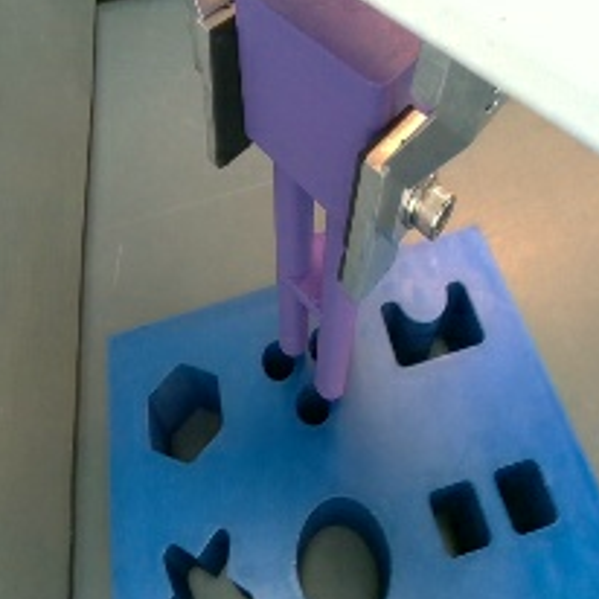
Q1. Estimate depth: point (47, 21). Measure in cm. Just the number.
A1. 40.5

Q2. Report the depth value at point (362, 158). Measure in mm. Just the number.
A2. 113

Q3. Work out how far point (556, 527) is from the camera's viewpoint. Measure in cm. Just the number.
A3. 21.5

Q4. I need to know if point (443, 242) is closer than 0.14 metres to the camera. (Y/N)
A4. N

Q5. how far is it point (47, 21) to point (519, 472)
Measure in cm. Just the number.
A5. 46.5

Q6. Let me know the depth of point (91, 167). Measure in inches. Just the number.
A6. 15.2

